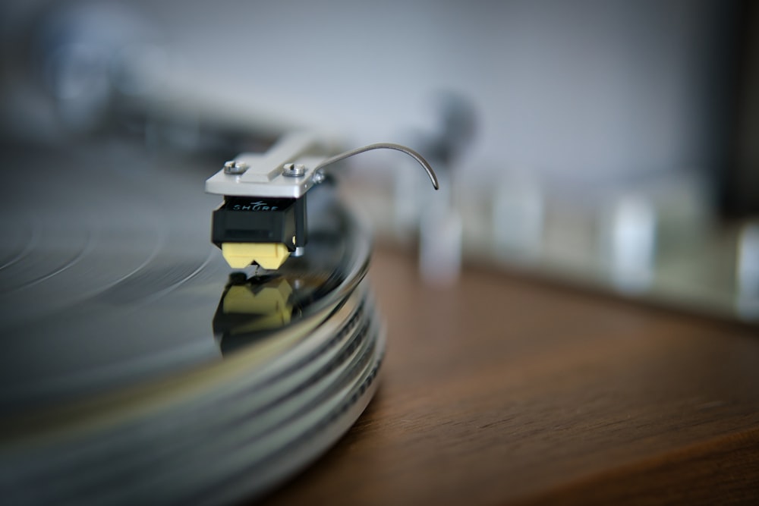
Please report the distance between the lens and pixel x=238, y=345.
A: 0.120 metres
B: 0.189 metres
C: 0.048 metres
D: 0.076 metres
B: 0.189 metres
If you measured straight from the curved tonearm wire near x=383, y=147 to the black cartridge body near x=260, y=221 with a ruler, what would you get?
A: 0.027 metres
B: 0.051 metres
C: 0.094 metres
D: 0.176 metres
A: 0.027 metres
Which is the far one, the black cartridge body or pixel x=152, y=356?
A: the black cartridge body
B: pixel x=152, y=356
A: the black cartridge body
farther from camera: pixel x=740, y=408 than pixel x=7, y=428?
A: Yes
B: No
A: Yes
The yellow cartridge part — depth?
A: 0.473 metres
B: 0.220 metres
B: 0.220 metres
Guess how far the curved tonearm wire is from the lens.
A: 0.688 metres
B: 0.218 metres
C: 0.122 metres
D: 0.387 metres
B: 0.218 metres
